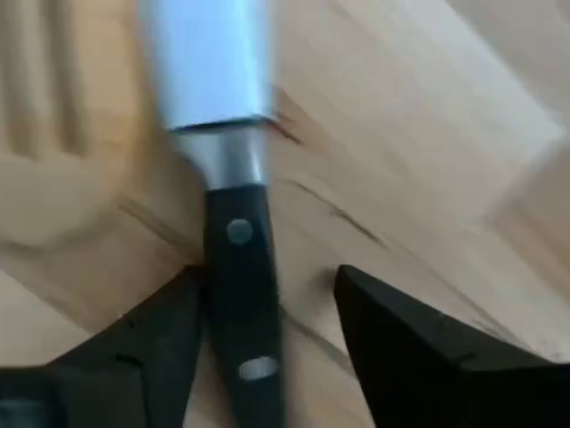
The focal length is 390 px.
Query: Determine how far the end effector tips are from the handle at x=244, y=293. Measure in mm. Reply in plain English.
Result: approx 17 mm
